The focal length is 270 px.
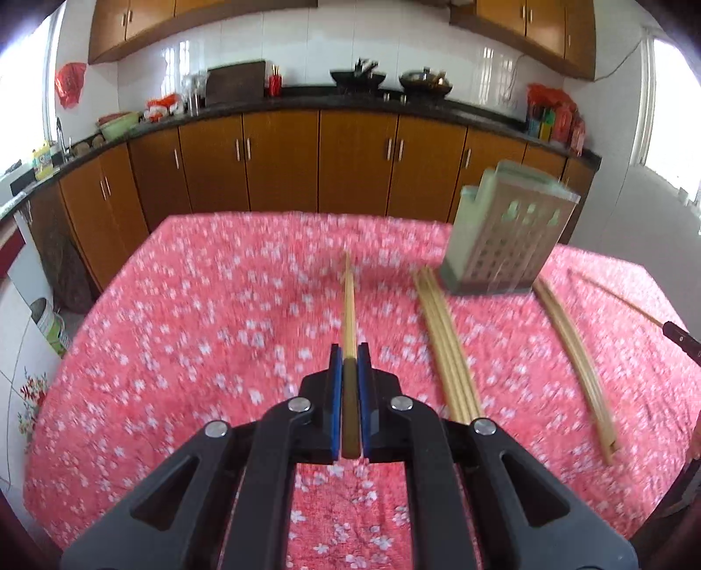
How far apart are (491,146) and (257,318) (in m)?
1.524

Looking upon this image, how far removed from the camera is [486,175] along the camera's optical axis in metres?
0.201

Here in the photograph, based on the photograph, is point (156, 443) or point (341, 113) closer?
point (156, 443)

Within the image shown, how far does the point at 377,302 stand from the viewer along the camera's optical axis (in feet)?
0.895

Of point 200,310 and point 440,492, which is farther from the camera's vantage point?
point 200,310

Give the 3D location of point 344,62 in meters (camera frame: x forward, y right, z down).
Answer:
(1.307, -0.031, -1.451)

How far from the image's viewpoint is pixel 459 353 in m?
0.225

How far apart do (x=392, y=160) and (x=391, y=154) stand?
36 millimetres

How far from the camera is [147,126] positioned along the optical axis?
1067 mm

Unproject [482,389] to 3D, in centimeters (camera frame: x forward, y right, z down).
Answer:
(20.0, 11.5, 8.9)

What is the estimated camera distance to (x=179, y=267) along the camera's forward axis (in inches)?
11.54

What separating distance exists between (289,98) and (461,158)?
998 mm

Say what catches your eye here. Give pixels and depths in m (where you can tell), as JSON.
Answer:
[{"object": "red floral tablecloth", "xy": [197, 316], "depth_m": 0.239}, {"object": "grey-green perforated utensil holder", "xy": [504, 237], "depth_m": 0.237}, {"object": "bamboo chopstick", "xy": [348, 307]}]

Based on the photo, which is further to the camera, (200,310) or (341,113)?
(341,113)

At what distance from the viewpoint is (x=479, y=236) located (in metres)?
0.235

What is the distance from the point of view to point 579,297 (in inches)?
11.93

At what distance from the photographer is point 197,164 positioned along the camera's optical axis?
1178 mm

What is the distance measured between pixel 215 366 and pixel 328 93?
1.775m
